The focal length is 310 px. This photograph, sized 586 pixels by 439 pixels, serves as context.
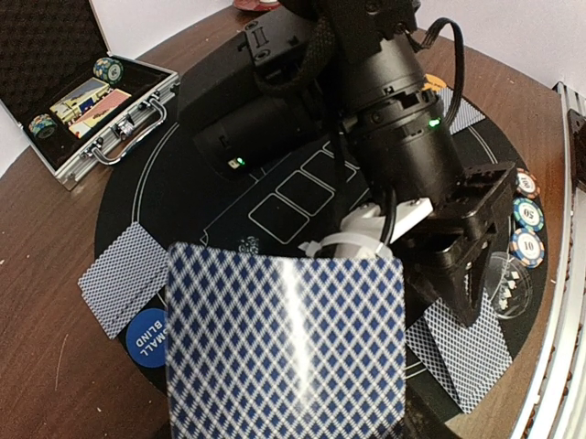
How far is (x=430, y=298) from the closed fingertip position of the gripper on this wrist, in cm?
13.4

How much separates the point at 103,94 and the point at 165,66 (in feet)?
0.38

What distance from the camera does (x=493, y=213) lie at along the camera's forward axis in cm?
12.9

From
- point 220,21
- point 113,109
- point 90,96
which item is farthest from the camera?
point 220,21

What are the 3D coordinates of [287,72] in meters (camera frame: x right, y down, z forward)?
(-0.006, -0.070, 0.126)

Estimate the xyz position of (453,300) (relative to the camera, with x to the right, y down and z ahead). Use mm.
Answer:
(85, 40, 155)

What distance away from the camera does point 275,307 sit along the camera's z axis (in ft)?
0.22

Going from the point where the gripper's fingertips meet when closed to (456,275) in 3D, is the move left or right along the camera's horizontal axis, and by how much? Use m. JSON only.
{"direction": "right", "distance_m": 0.077}

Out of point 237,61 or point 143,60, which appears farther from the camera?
point 143,60

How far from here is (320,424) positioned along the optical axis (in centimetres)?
6.2

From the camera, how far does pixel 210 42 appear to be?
18.02 inches

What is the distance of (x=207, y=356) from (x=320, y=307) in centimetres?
2.8

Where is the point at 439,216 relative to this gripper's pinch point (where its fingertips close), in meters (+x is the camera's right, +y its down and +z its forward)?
(0.064, -0.059, 0.042)

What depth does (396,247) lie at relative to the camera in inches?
6.37

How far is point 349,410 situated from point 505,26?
0.64 metres

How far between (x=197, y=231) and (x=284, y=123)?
0.16 m

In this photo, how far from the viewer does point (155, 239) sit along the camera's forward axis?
0.26 meters

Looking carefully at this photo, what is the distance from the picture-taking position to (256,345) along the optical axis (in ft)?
0.21

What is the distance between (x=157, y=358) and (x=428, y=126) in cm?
23.7

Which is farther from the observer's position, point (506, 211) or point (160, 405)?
point (160, 405)

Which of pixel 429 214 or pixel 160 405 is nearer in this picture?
pixel 429 214

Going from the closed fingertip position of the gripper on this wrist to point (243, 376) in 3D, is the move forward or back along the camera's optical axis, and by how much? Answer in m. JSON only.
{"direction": "back", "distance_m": 0.031}

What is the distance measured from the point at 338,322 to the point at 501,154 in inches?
13.63

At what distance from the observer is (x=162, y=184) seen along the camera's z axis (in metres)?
0.29

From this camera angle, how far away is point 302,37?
113 millimetres

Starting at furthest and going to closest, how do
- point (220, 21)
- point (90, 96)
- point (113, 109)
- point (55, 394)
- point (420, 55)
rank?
point (220, 21), point (420, 55), point (90, 96), point (113, 109), point (55, 394)

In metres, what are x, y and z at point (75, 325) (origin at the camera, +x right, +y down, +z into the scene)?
(-0.206, 0.088, 0.221)
